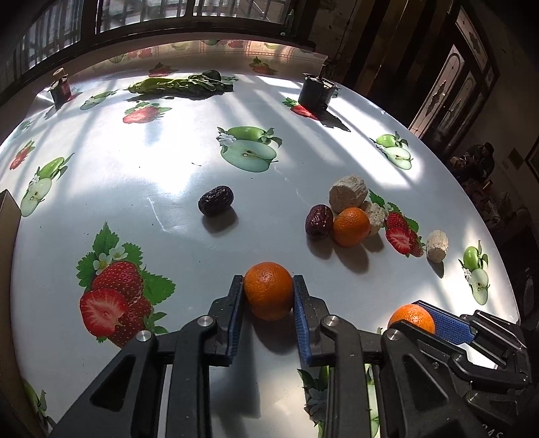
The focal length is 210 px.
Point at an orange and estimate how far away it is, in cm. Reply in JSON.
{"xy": [268, 290], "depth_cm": 9.9}
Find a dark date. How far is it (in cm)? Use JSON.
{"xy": [216, 205], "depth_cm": 14.2}
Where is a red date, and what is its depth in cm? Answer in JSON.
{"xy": [317, 221], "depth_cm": 14.7}
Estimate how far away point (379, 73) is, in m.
0.816
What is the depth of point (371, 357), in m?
0.061
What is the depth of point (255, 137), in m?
0.225
